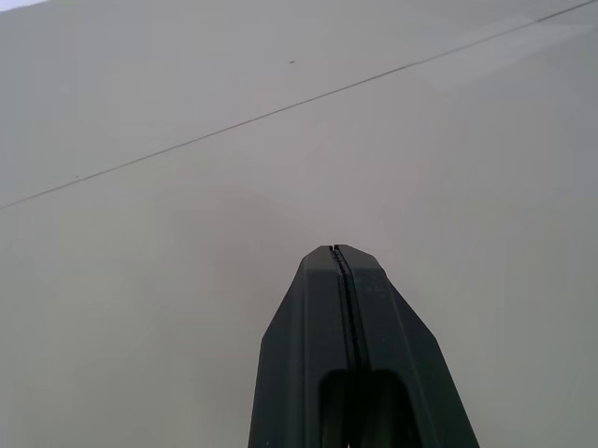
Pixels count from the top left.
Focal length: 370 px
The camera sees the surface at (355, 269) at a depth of 3 inches.
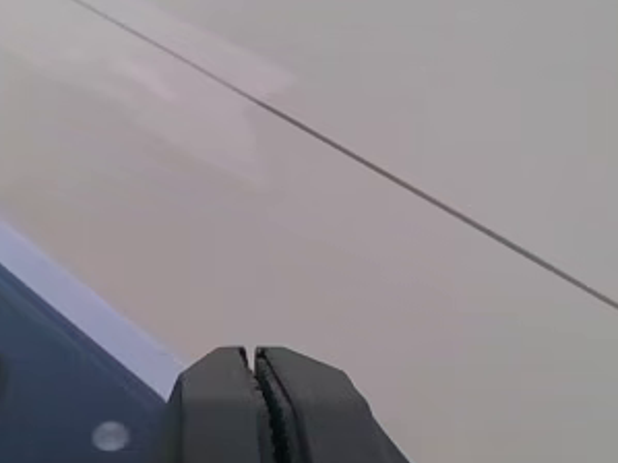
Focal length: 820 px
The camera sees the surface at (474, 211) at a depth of 11 inches.
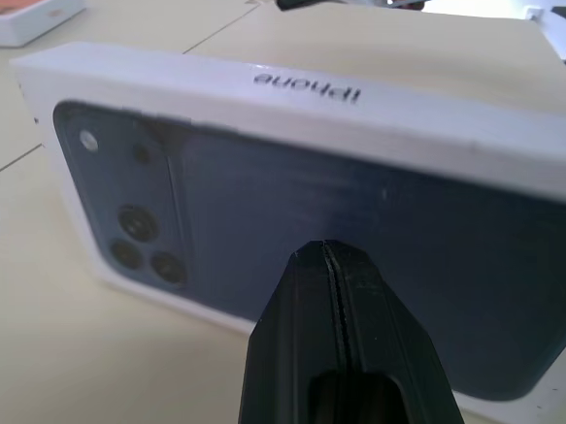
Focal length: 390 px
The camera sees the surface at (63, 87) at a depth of 4 inches.
